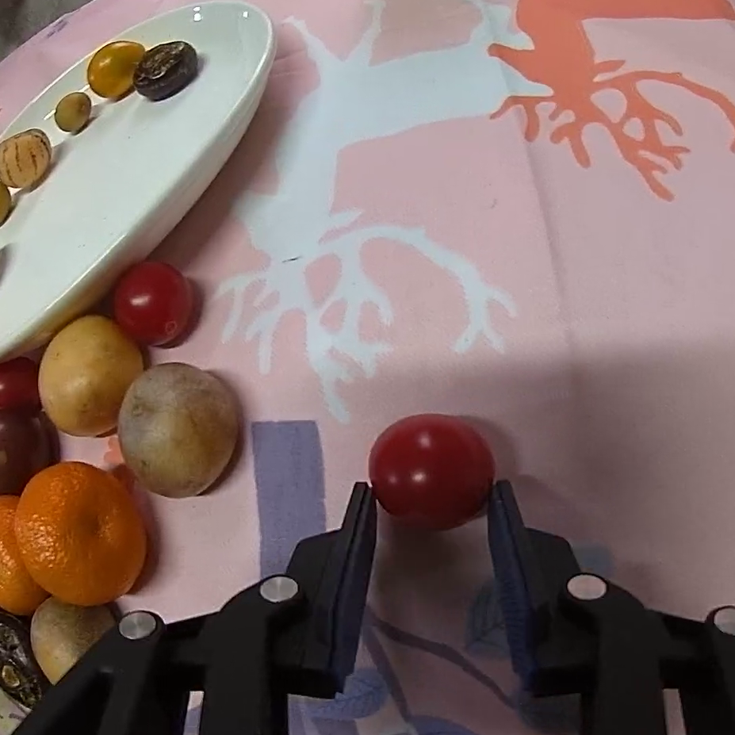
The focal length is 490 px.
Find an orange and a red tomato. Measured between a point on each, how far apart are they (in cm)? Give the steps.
Orange: at (82, 534), depth ≈ 11.0 cm
Red tomato: at (430, 462), depth ≈ 11.2 cm
Difference in the image plane ≈ 10.6 cm
Depth difference = 11.2 - 11.0 = 0.2 cm
Total distance = sqrt(difference in the image plane^2 + depth difference^2) = sqrt(10.6^2 + 0.2^2) = 10.6 cm
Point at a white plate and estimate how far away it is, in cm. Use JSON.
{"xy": [121, 183], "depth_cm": 19.4}
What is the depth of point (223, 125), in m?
0.150
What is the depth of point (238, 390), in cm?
15.3
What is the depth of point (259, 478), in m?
0.142
